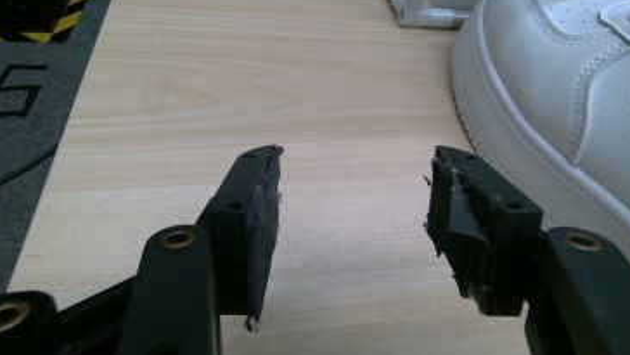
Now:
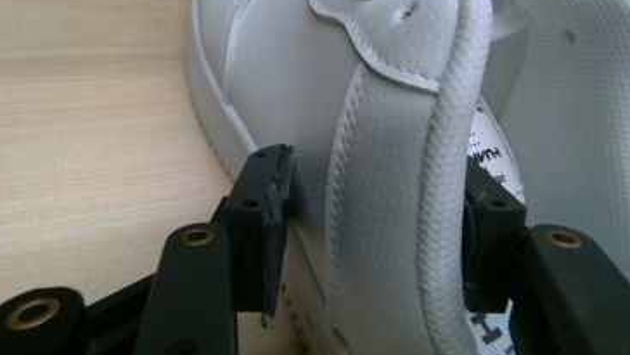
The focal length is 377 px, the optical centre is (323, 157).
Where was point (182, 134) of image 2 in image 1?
hidden
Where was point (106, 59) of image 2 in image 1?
[395, 119]
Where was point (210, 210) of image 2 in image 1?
hidden
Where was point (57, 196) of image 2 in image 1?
[403, 247]
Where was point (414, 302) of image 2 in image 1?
out of view
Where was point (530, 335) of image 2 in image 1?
on the gripper
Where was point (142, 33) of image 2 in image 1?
[415, 96]
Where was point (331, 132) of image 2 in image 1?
out of view
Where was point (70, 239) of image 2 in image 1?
[428, 291]
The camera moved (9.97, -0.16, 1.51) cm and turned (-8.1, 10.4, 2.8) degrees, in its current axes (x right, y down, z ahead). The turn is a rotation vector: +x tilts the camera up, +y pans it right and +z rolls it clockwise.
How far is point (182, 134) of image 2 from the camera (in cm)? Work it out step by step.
Match in image 1: hidden, so can't triangulate
Depth ≈ 16.0 cm
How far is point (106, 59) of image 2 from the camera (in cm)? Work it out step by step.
Match in image 1: (395, 119)
Lens distortion: small
Without the rotation = (395, 119) rotated by (8.1, -10.4, -2.8) degrees = (323, 63)
Parallax in x = 323 − 106 = 217 px
Pixels from centre = 323 − 323 = 0 px
Depth = (focal length × move right − pixels from centre × move ahead) / parallax = (377 × 9.97 − 0 × 1.51) / 217 = (3758.69 − 0) / 217 = 3758.69 / 217 = 17.3 cm
